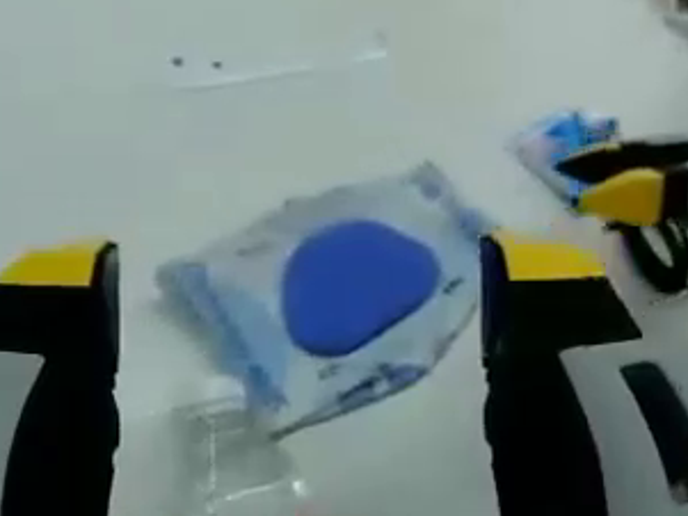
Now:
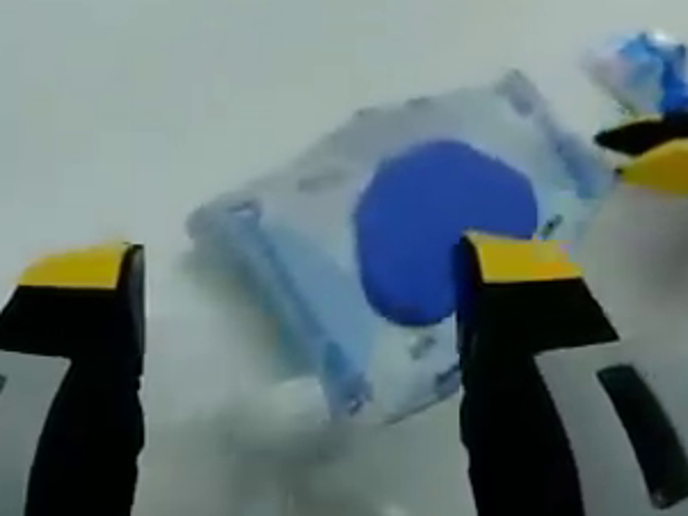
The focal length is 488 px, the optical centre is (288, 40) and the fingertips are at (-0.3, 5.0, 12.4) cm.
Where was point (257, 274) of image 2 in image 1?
[204, 317]
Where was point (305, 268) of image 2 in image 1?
[241, 313]
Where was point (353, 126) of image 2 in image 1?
[282, 211]
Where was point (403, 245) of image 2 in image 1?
[319, 298]
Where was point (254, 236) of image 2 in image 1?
[202, 288]
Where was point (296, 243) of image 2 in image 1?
[234, 294]
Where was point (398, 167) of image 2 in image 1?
[319, 241]
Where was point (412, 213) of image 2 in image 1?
[332, 274]
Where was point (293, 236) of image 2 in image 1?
[232, 289]
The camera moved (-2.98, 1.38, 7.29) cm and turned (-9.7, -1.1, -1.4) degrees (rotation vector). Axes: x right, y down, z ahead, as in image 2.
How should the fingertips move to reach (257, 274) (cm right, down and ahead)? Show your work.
Match in image 1: (204, 317)
Lens distortion: too large to triangulate
Depth by eye ≈ 15.1 cm
Right of the camera ≈ -1.1 cm
Down from the camera ≈ 7.9 cm
Offset = (right, down, depth) − fingertips = (-1.1, 7.9, 15.1) − (-0.3, 5.0, 12.4) = (-0.8, 2.9, 2.7) cm
Would closing now pinch that exact spot? no
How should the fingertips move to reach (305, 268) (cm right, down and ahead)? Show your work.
Match in image 1: (241, 313)
Lens distortion: too large to triangulate
Depth by eye ≈ 16.8 cm
Right of the camera ≈ 0.6 cm
Down from the camera ≈ 8.5 cm
Offset = (right, down, depth) − fingertips = (0.6, 8.5, 16.8) − (-0.3, 5.0, 12.4) = (0.9, 3.5, 4.4) cm
Would closing now pinch that exact spot? no
